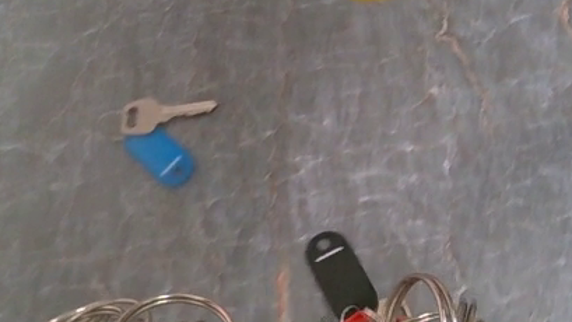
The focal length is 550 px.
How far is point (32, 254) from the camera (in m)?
0.291
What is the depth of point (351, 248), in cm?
26.9
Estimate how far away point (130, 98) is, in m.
0.315
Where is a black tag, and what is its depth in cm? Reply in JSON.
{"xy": [341, 273], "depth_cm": 26.5}
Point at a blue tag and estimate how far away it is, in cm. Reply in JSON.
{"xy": [161, 139], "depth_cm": 29.9}
